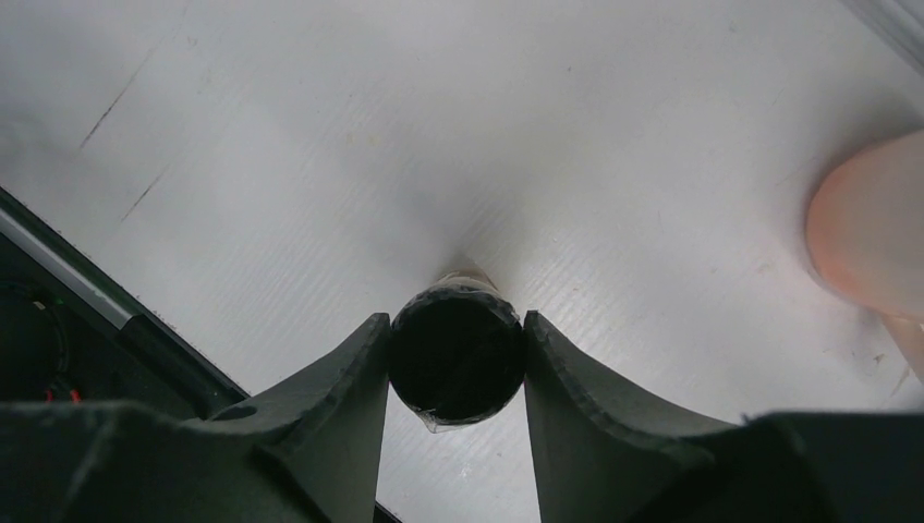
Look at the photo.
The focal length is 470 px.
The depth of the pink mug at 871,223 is 19 cm.
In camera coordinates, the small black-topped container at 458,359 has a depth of 13 cm.
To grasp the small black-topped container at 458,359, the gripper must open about 4 cm.
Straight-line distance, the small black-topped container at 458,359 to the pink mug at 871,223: 19 cm.
